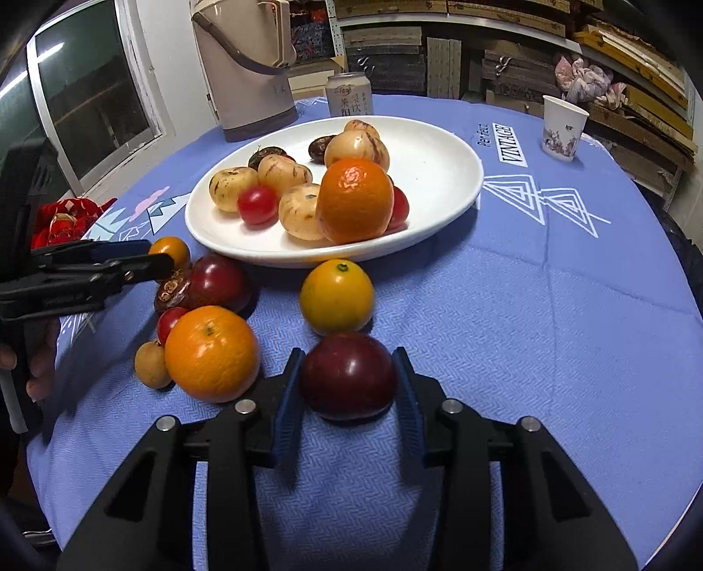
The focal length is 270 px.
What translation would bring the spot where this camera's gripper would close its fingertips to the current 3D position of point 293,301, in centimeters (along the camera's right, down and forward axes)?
(-3.4, -2.9, 3.3)

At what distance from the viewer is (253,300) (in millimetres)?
167

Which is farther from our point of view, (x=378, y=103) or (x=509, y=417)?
(x=378, y=103)

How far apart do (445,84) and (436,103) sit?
2.789 ft

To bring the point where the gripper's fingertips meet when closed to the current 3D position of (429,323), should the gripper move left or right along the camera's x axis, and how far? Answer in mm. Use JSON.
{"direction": "right", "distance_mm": 43}

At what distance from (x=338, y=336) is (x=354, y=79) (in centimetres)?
35.3

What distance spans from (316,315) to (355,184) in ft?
0.210

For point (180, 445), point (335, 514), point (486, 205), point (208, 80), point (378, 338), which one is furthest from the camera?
point (208, 80)

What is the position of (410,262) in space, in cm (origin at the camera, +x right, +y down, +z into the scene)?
(4.0, -1.7, 16.9)

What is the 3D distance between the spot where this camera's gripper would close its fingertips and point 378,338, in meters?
0.021

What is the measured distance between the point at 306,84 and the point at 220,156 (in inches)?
43.18

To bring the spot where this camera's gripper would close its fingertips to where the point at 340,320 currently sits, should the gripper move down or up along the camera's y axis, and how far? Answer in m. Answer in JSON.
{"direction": "up", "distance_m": 0.022}

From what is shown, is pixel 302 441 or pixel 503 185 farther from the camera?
pixel 503 185

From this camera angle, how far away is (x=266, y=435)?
0.217 feet

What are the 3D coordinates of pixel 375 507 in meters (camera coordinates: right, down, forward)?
(0.012, 0.091, 0.085)

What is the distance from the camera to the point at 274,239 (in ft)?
0.622

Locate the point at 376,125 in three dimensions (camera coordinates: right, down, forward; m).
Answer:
(0.035, -0.196, 0.280)

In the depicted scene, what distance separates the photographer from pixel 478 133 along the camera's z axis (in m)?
0.311

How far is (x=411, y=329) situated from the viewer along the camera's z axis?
13.9cm

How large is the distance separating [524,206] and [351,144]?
0.161 metres

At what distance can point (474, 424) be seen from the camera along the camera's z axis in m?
0.064

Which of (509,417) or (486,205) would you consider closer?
(509,417)

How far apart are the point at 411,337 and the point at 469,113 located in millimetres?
453

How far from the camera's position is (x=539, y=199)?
0.654 ft

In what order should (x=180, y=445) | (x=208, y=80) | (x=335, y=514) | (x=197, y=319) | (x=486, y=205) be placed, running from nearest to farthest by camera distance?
1. (x=180, y=445)
2. (x=335, y=514)
3. (x=197, y=319)
4. (x=486, y=205)
5. (x=208, y=80)

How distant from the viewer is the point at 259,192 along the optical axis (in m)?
0.187

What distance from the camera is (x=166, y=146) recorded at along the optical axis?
1039 millimetres
